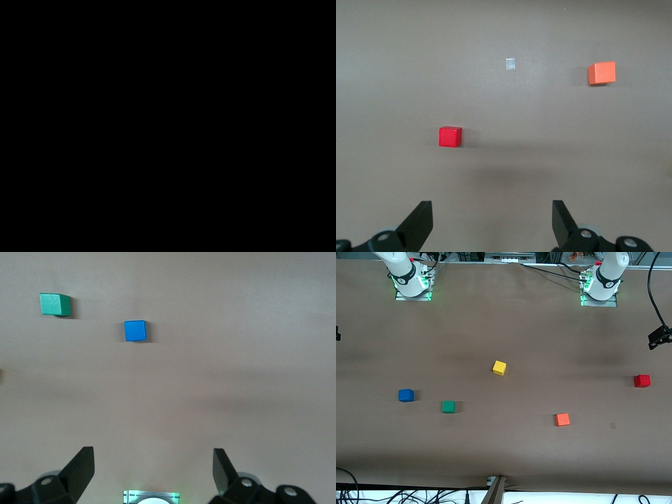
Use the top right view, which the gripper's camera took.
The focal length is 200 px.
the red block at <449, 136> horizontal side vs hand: Left.
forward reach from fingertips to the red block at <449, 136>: 0.370 m.
